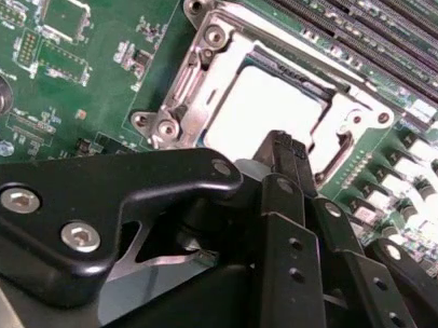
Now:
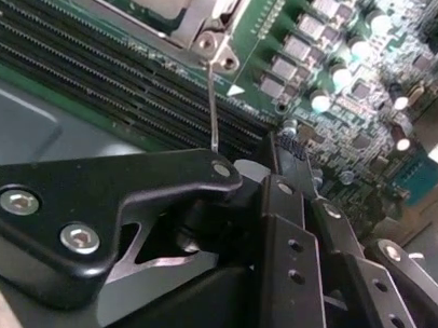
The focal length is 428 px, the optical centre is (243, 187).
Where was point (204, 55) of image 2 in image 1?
hidden
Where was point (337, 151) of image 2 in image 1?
hidden
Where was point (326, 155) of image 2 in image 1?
hidden
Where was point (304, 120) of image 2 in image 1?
hidden
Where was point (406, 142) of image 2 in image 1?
out of view
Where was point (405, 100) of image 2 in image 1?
out of view
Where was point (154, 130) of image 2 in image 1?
hidden
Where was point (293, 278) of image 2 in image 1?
on the gripper
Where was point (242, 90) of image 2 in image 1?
hidden
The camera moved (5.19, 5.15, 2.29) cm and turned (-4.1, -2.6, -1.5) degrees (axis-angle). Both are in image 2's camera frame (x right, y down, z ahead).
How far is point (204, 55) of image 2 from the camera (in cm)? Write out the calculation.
In image 1: hidden, so can't triangulate
Estimated depth ≈ 18.6 cm
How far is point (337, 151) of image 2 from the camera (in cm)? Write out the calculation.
In image 1: hidden, so can't triangulate
Estimated depth ≈ 21.6 cm
